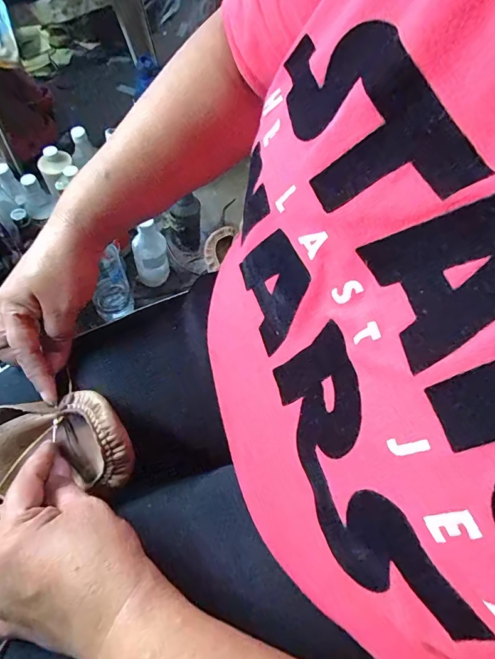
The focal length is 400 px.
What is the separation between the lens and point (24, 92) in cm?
96.2

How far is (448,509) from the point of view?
0.12 metres

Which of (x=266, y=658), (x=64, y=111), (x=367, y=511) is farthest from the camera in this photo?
(x=64, y=111)

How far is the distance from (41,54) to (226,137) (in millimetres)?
1339

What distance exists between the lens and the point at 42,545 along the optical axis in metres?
0.20

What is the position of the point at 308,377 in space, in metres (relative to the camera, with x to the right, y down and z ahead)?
(0.026, 0.021, 0.185)

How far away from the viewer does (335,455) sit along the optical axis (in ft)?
0.52

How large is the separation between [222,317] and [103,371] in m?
0.11

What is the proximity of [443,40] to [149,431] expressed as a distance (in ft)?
0.93

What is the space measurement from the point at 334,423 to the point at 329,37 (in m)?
0.16

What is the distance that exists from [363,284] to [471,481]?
7.6cm

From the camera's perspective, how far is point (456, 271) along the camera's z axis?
141mm

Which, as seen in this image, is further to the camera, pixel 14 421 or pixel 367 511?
pixel 14 421

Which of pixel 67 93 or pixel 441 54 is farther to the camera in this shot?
pixel 67 93

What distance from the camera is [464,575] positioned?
0.12m

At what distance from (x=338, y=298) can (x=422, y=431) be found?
0.06 metres

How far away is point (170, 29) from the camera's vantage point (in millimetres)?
1377

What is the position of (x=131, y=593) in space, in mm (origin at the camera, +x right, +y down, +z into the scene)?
(-59, 131, 201)

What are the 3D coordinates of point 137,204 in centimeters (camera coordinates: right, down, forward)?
(-8.7, -9.8, 30.2)

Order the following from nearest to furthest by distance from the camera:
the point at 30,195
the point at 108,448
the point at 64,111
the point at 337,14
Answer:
the point at 337,14
the point at 108,448
the point at 30,195
the point at 64,111

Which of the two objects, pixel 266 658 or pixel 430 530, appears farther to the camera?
pixel 266 658

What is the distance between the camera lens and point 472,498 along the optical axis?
0.387 ft

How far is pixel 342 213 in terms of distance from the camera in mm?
162
